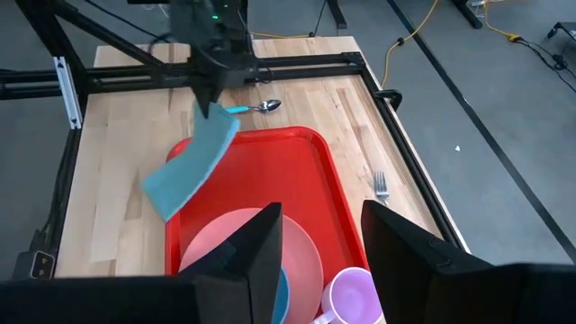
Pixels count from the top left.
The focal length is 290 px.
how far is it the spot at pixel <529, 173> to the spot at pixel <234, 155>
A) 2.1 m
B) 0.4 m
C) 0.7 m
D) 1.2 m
A) 2.1 m
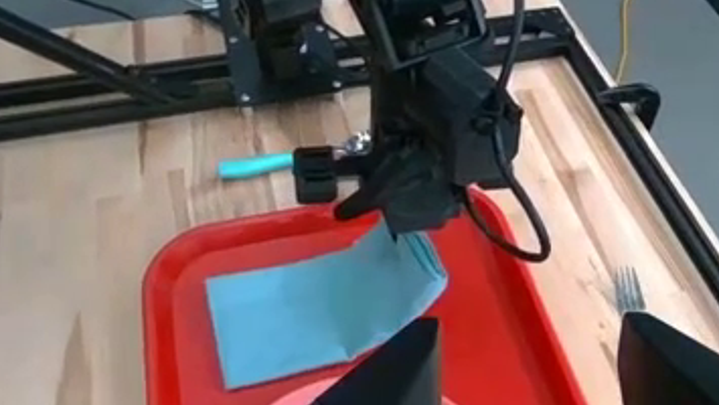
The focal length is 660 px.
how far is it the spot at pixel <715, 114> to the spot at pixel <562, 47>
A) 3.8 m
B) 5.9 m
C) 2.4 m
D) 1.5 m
D) 1.5 m
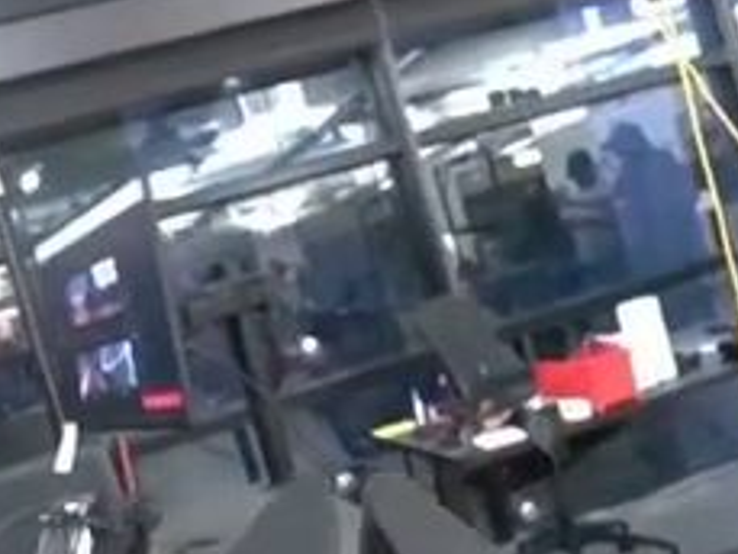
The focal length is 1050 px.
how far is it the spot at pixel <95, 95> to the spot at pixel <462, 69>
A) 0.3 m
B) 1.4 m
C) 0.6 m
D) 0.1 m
B) 1.4 m
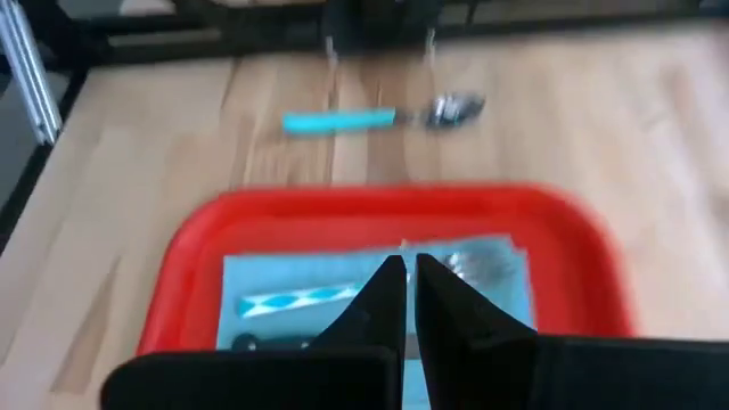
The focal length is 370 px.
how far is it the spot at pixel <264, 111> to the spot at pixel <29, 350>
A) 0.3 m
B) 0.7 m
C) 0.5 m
A) 0.3 m
